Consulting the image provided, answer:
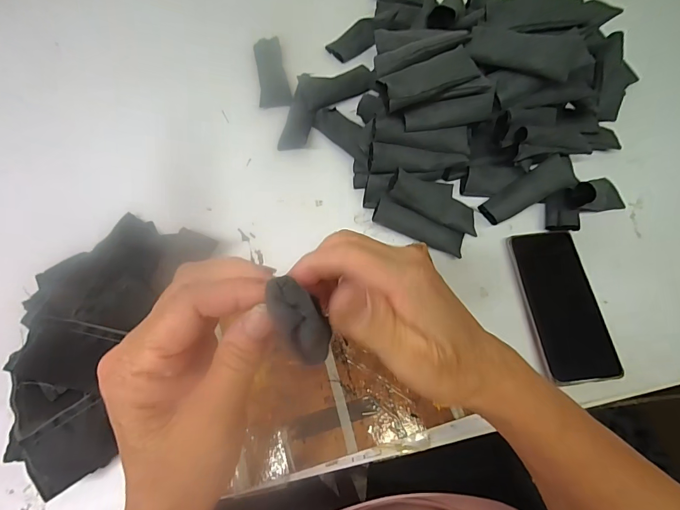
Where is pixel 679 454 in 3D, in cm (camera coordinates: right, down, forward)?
(74.2, 43.7, 80.5)

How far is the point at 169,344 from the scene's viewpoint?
0.142 meters

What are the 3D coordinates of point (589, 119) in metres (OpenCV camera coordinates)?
(0.317, -0.172, 0.468)

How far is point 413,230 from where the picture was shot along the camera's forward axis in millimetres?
406

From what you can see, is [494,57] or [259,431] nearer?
[259,431]

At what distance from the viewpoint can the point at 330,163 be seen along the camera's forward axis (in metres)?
0.449

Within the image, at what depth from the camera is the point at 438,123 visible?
1.259ft

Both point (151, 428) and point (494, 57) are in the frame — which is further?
point (494, 57)

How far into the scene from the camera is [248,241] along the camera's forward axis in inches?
16.33

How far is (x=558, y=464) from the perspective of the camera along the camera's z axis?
0.637 feet

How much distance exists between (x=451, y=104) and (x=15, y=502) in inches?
21.52

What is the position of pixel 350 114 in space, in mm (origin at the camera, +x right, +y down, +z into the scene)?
(13, -178, 467)

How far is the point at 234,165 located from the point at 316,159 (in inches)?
3.94

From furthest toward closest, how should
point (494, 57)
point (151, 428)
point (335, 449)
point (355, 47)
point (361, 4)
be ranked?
point (361, 4) > point (355, 47) > point (494, 57) > point (335, 449) > point (151, 428)

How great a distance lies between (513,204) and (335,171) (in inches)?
8.25

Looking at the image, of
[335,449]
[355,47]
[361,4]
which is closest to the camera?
[335,449]

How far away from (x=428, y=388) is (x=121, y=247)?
1.186 feet

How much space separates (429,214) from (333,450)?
0.251 meters

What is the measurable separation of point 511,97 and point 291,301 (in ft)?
1.228

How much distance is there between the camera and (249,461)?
32.4cm

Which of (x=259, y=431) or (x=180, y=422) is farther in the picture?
(x=259, y=431)

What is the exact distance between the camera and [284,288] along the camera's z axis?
13.0 cm

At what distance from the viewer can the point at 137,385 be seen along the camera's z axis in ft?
0.452
